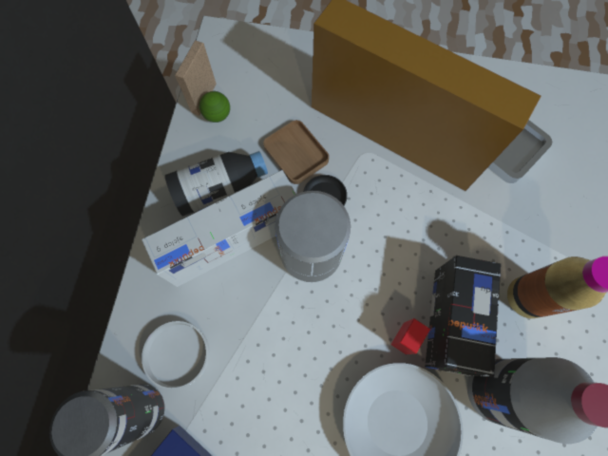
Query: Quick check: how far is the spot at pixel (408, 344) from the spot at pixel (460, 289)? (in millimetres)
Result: 76mm
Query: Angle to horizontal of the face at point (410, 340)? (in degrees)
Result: 1°
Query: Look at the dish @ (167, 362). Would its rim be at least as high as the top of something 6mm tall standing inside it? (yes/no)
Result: Yes
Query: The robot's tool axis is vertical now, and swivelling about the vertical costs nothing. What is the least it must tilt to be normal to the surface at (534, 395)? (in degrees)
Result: 59°
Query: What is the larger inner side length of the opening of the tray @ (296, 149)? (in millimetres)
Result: 70mm
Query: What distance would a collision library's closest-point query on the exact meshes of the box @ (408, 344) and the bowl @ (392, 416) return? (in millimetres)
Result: 11mm
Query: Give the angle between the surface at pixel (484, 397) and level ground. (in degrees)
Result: 90°
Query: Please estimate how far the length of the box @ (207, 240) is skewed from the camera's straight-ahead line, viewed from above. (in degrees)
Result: 61°
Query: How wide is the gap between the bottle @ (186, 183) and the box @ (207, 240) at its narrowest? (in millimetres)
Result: 18mm
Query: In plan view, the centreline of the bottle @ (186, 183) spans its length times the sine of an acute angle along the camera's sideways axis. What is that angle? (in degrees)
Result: 67°
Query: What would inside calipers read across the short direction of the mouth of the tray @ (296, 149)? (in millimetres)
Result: 57mm
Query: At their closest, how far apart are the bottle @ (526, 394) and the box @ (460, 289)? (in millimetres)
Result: 4mm
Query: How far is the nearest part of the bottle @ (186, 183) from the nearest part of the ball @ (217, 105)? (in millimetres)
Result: 56mm
